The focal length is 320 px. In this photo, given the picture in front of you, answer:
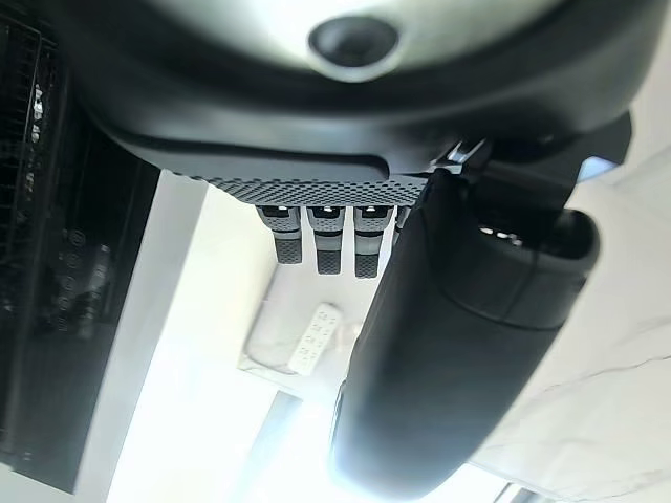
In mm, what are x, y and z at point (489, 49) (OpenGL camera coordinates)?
(20, 31, -47)

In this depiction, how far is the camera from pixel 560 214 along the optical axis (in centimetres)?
6.3

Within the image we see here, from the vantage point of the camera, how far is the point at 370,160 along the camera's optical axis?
0.221ft

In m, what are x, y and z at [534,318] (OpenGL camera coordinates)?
(0.037, -0.011, -0.064)

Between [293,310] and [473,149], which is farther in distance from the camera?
[293,310]

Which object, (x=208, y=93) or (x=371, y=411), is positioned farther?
(x=371, y=411)

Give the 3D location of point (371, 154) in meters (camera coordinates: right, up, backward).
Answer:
(0.004, 0.023, -0.066)

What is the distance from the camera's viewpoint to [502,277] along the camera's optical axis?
62 mm

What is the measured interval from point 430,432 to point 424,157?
6.8cm

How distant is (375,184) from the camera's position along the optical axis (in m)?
0.082

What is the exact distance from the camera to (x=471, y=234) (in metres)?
0.061

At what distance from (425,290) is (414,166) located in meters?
0.027

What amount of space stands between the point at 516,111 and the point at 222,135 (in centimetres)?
5.2

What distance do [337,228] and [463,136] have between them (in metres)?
0.134

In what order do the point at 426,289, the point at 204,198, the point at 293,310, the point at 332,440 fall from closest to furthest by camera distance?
the point at 426,289, the point at 332,440, the point at 204,198, the point at 293,310

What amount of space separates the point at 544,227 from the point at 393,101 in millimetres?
38

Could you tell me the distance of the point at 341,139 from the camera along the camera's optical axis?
0.200 ft

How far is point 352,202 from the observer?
102 millimetres

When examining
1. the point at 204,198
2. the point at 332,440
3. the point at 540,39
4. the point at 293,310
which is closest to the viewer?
the point at 540,39

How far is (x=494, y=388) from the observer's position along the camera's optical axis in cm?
7.5

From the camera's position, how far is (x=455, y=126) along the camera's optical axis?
0.187 ft

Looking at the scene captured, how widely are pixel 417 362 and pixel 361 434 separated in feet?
0.102
